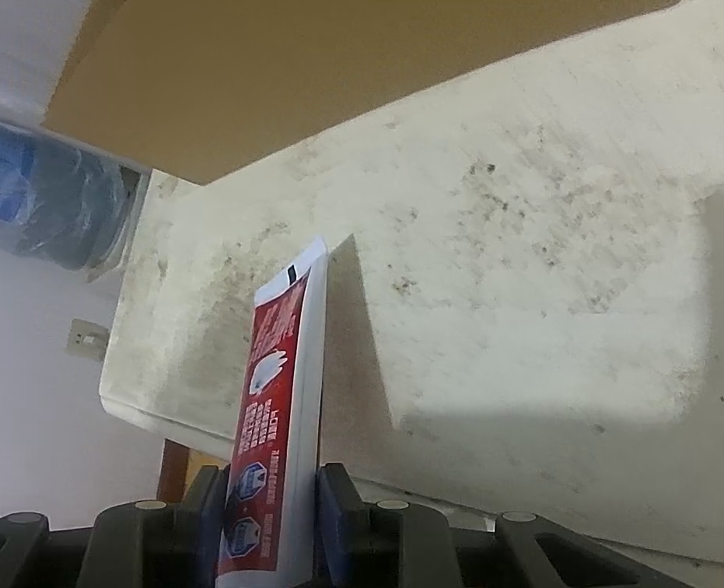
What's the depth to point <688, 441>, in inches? 4.6 inches or so.
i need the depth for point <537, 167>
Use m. It's about 0.173 meters away.
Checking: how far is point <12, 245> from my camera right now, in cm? Roughly 104.8 centimeters.
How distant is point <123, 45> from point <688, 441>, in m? Around 0.240 meters, point to point.
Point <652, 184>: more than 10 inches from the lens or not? no
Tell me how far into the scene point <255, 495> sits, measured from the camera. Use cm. Depth: 13.6 centimeters.
